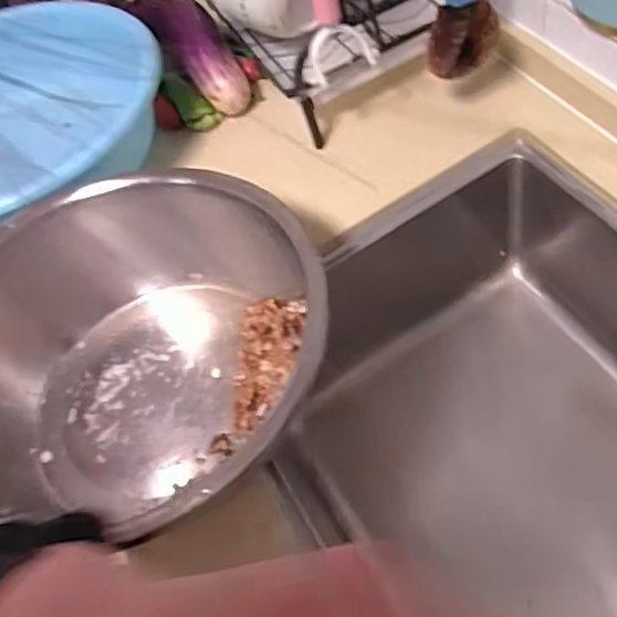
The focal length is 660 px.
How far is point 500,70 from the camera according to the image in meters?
0.77

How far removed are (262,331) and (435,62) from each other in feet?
1.05

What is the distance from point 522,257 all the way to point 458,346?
14.7cm

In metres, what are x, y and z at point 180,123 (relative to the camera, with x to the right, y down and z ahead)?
(-0.145, -0.226, 0.812)

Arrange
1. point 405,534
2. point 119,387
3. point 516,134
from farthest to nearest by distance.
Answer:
point 405,534
point 516,134
point 119,387

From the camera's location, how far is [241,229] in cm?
60.4

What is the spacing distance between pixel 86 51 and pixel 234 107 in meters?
0.19

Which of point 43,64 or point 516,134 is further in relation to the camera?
point 43,64

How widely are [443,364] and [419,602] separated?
0.27 metres

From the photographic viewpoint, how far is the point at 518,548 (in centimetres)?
74.9

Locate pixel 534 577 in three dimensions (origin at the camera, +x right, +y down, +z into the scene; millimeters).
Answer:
(256, 296, 729)

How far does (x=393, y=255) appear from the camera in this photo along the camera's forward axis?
721 mm

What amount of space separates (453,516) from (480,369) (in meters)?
0.18

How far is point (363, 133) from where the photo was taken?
762 millimetres

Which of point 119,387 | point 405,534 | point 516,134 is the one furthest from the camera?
point 405,534

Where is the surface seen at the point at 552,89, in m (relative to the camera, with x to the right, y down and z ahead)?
(0.276, -0.249, 0.683)

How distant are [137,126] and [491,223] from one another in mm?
459

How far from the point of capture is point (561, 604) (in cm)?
70.4

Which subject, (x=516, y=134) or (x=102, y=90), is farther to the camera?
(x=102, y=90)

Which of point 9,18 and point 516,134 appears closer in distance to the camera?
point 516,134

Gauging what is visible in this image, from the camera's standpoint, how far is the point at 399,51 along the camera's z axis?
73.7cm

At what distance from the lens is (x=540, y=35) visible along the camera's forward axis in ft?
2.25

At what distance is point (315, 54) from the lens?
2.137 ft
